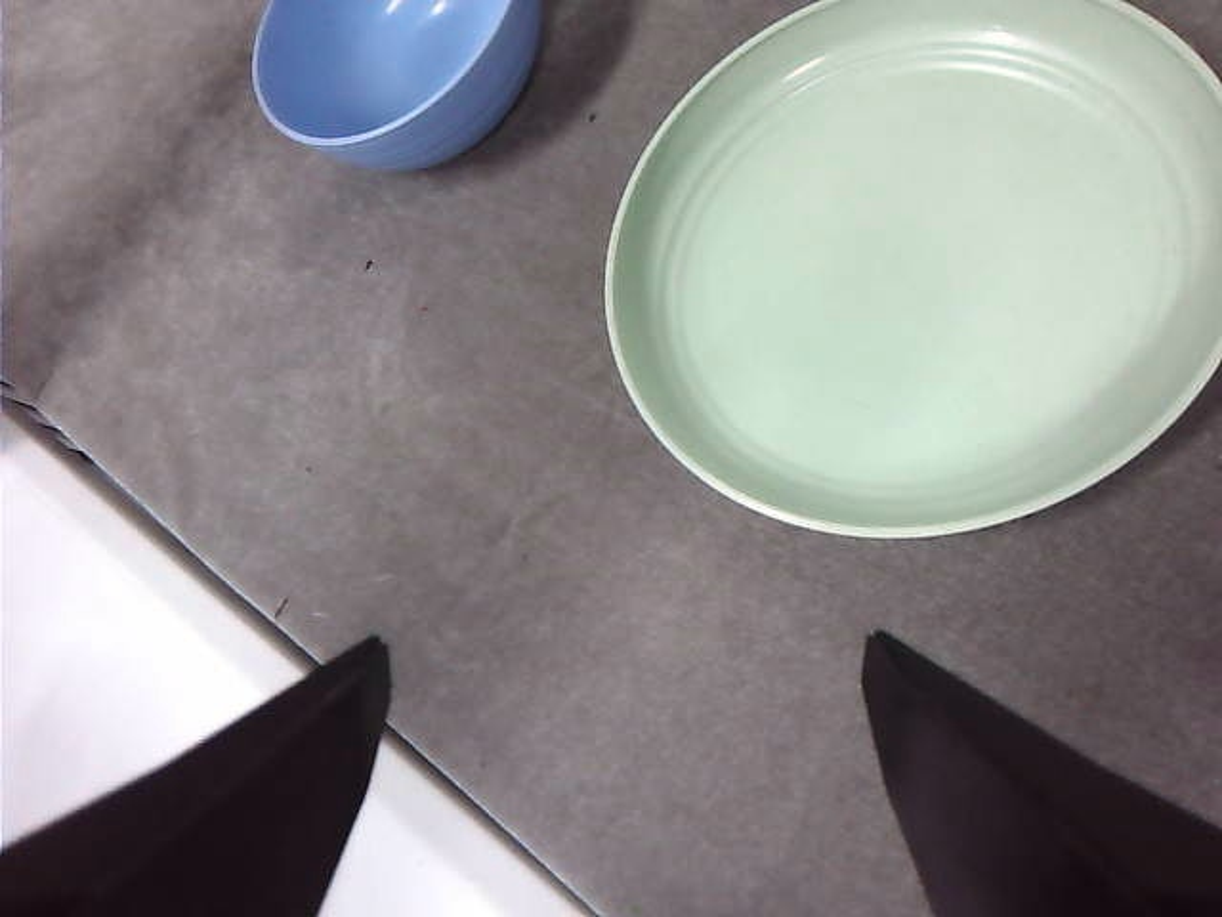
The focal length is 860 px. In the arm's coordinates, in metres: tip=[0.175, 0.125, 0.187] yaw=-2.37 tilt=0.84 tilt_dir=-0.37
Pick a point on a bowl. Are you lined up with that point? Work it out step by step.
Bowl: at (392, 79)
Where the gripper would land if it went straight down: (850, 736)
Error right in the picture ≈ -0.190 m
Error up in the picture ≈ 0.306 m
Picture right, in the arm's axes = (cos(yaw), sin(yaw)) = (cos(-2.37), sin(-2.37)) = (-0.717, -0.697)
Picture up, in the arm's axes = (-sin(yaw), cos(yaw)) = (0.697, -0.717)
Move = error right * picture right + error up * picture up = -0.190 * (-0.717, -0.697) + 0.306 * (0.697, -0.717) = (0.350, -0.087) m
Goal = tip + move = (0.175, 0.125) + (0.350, -0.087) = (0.525, 0.038) m
Length of the move = sqrt(0.350^2 + (-0.087)^2) = 0.361 m
Lined up (within 0.02 m)? 0.361 >= 0.02, so no
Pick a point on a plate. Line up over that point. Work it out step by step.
Plate: at (917, 258)
Where the gripper would land if it went straight down: (850, 736)
Error right in the picture ≈ 0.038 m
Error up in the picture ≈ 0.157 m
Picture right, in the arm's axes = (cos(yaw), sin(yaw)) = (cos(-2.37), sin(-2.37)) = (-0.717, -0.697)
Picture up, in the arm's axes = (-sin(yaw), cos(yaw)) = (0.697, -0.717)
Move = error right * picture right + error up * picture up = 0.038 * (-0.717, -0.697) + 0.157 * (0.697, -0.717) = (0.082, -0.139) m
Goal = tip + move = (0.175, 0.125) + (0.082, -0.139) = (0.257, -0.014) m
Length of the move = sqrt(0.082^2 + (-0.139)^2) = 0.161 m
Already lined up (within 0.02 m)? 0.161 >= 0.02, so no
